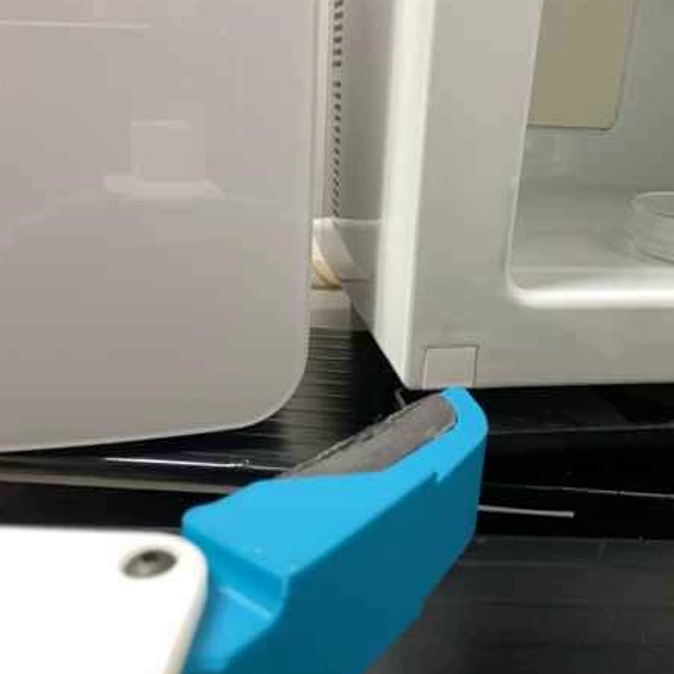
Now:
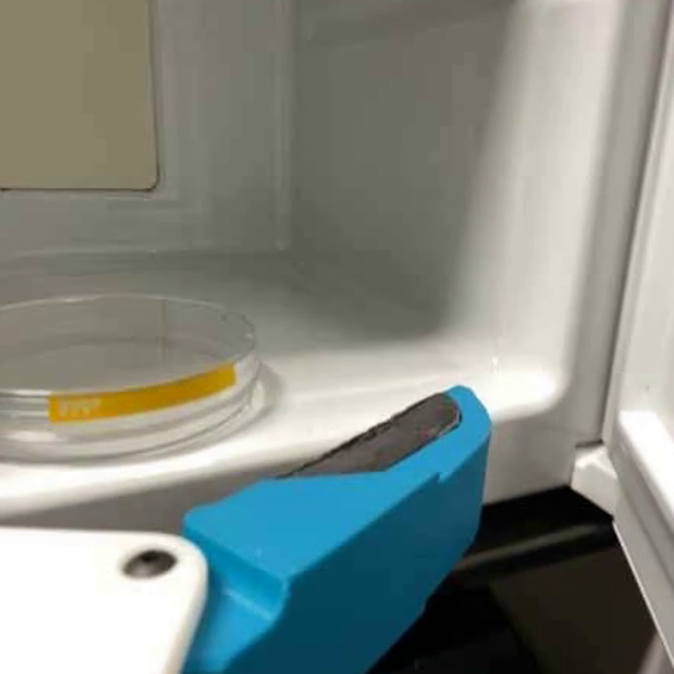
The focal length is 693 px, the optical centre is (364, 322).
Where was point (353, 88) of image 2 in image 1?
out of view
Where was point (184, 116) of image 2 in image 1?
[645, 67]
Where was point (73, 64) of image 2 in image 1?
[571, 25]
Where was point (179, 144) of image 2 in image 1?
[637, 90]
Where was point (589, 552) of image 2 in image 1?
out of view
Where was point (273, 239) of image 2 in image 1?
out of view
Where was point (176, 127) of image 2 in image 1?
[637, 76]
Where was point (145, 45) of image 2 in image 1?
[627, 8]
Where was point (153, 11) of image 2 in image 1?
out of view
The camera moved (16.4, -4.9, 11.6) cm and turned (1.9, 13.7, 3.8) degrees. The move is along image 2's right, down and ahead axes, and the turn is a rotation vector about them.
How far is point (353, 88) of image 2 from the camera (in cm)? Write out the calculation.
In image 1: out of view, so can't triangulate
Depth ≈ 34.3 cm
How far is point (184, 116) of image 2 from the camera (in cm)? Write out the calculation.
In image 1: (645, 67)
Lens distortion: small
Corrected for the turn = (645, 67) rotated by (-1.9, -13.7, -3.8) degrees = (449, 96)
Shift in x = 449 − 184 = 265 px
Pixels from centre = 449 − 364 = 85 px
Depth = (focal length × move right − pixels from centre × move ahead) ÷ shift = (693 × 16.4 − 85 × 11.6) ÷ 265 = (11365.2 − 986) ÷ 265 = 10379.2 ÷ 265 = 39.2 cm
